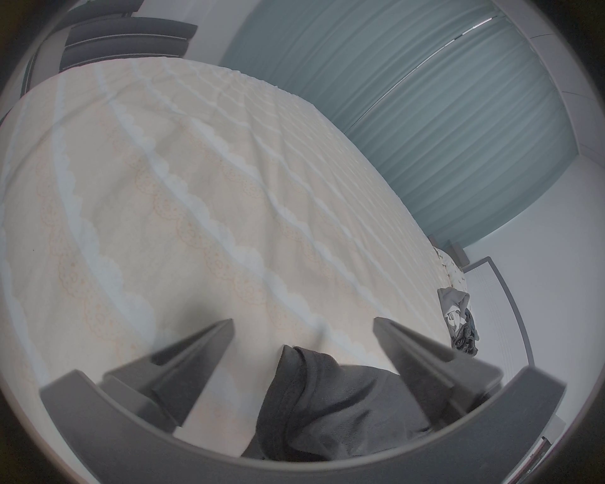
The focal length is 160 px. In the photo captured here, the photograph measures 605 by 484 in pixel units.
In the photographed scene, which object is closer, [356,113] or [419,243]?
[419,243]

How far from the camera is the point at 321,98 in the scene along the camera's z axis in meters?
1.147

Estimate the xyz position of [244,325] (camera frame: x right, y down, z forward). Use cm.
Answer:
(-3.6, 5.4, 9.6)

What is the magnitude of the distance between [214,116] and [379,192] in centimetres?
61.4

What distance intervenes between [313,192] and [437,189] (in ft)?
5.484

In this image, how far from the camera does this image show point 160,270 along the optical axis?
7.8 centimetres

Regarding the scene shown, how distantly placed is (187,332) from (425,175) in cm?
178.8

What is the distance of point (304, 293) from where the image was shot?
14.0 centimetres

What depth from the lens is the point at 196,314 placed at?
0.081 metres

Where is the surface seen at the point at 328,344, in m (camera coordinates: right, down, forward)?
(0.024, 0.089, 0.127)

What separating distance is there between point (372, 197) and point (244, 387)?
0.526m

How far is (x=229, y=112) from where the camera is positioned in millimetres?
212

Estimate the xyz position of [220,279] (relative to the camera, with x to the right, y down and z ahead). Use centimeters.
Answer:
(-5.3, 2.5, 10.0)

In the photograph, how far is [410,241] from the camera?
565mm

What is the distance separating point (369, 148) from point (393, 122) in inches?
12.65

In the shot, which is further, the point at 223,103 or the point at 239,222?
the point at 223,103

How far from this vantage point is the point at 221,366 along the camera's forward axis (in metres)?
0.074

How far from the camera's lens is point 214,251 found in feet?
0.352

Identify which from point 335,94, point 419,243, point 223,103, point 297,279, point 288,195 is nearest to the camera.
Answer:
point 297,279

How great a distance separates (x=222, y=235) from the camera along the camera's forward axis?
11.7 cm

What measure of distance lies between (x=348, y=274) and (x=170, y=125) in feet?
0.890

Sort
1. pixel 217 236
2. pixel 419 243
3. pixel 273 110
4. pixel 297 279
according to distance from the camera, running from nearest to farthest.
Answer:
pixel 217 236
pixel 297 279
pixel 273 110
pixel 419 243

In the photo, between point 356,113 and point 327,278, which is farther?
point 356,113
